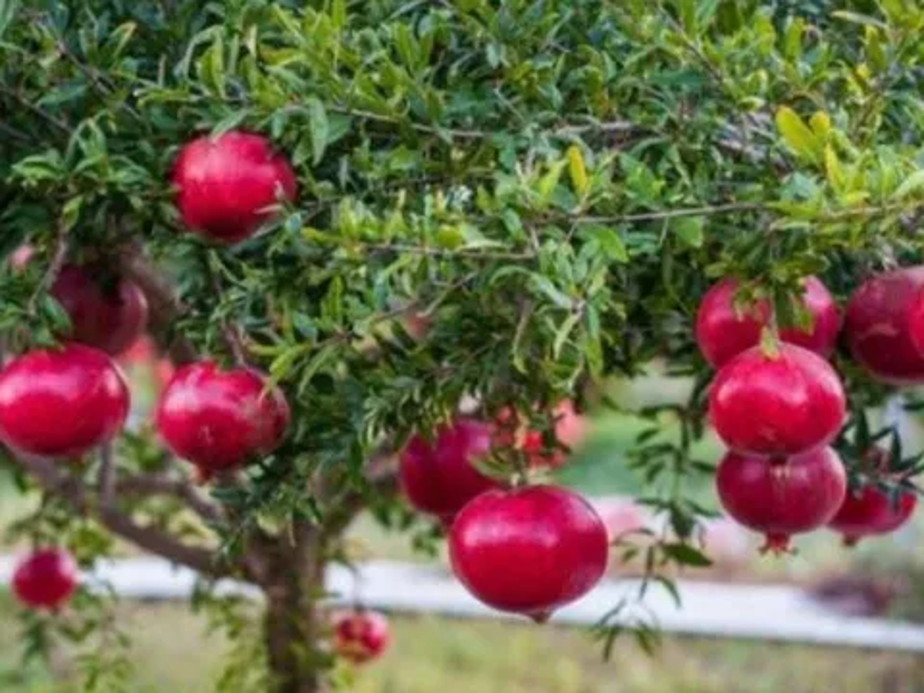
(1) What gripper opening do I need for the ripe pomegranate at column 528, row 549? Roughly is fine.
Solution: 0.1 m
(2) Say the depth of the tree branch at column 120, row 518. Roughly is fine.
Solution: 2.7 m
